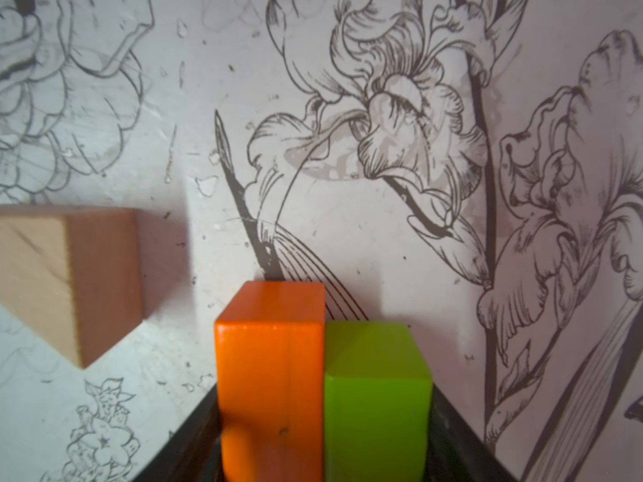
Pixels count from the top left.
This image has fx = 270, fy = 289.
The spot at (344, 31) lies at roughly 9.2 centimetres from the camera.
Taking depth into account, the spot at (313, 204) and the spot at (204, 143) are 4.3 centimetres apart.
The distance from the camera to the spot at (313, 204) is 10.1 centimetres.
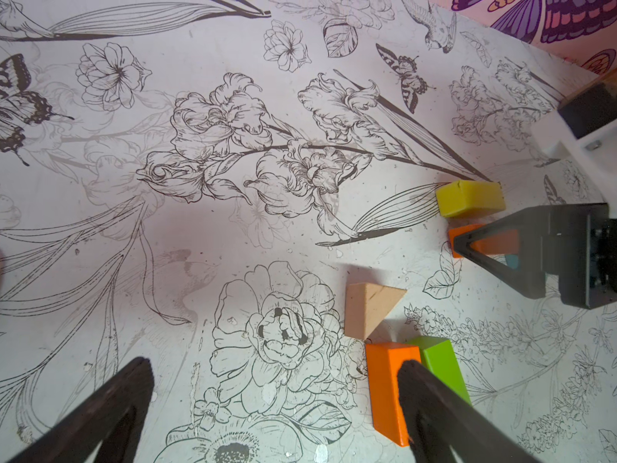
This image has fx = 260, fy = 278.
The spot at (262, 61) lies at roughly 26.5 centimetres from the camera.
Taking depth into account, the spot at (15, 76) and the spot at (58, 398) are 22.0 centimetres apart.
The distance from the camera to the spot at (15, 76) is 16.9 centimetres.
